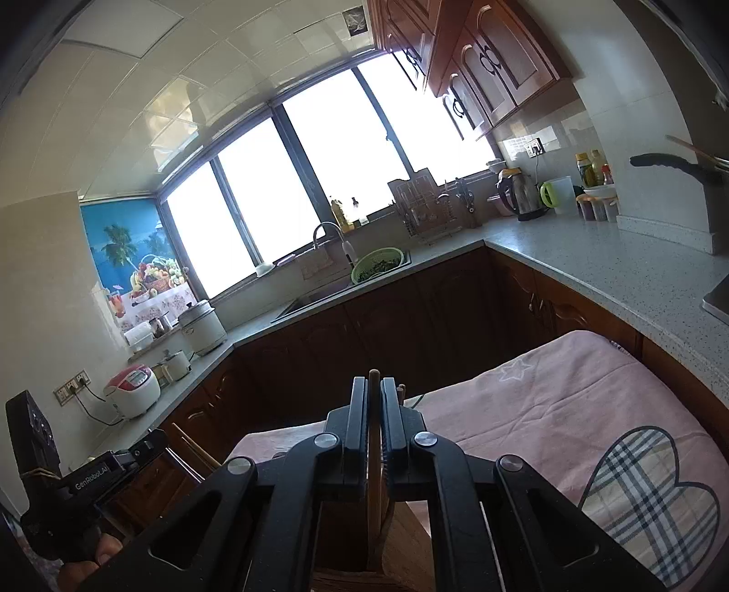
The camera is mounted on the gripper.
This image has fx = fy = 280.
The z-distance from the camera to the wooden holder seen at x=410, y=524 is 0.17m.
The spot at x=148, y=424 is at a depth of 0.80m.
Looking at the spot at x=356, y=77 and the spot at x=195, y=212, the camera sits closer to the spot at x=356, y=77.
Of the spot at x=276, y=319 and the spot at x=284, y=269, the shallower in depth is the spot at x=276, y=319.
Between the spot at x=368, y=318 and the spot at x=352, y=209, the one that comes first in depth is the spot at x=368, y=318.
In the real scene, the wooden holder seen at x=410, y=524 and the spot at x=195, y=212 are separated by 2.60m, point to point.
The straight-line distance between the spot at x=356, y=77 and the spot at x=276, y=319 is 1.81m.
